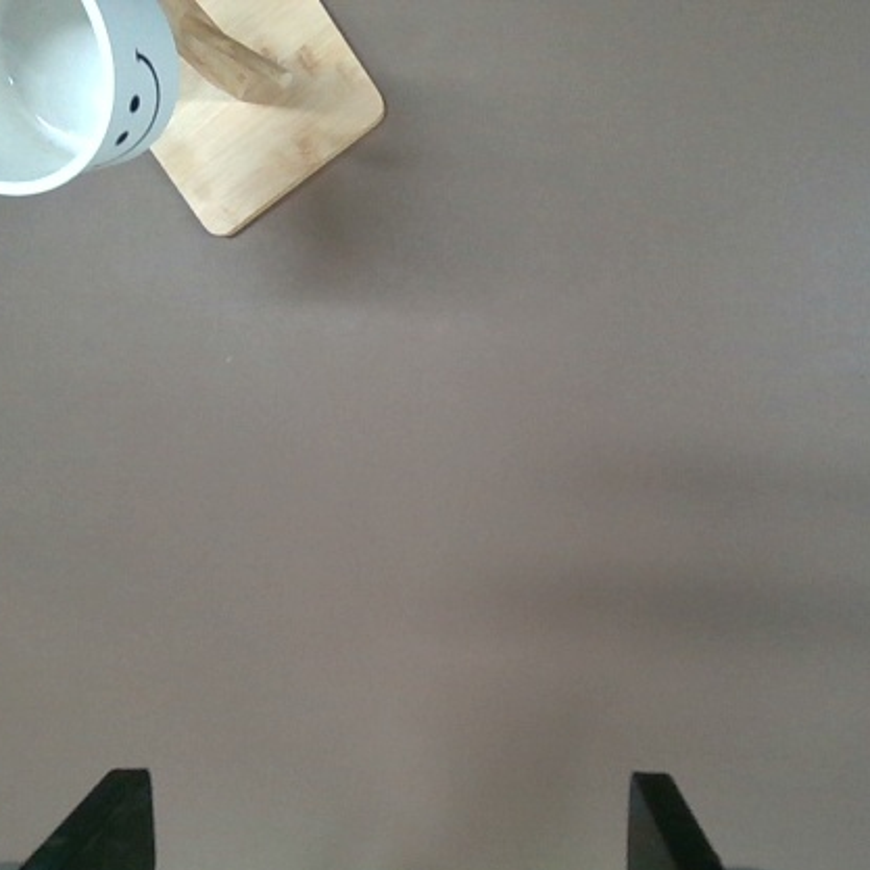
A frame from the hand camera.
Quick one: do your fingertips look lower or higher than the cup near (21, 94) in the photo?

Lower.

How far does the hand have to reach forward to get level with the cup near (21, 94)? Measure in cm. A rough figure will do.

22 centimeters.

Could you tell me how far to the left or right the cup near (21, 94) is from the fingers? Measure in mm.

182 millimeters to the left.

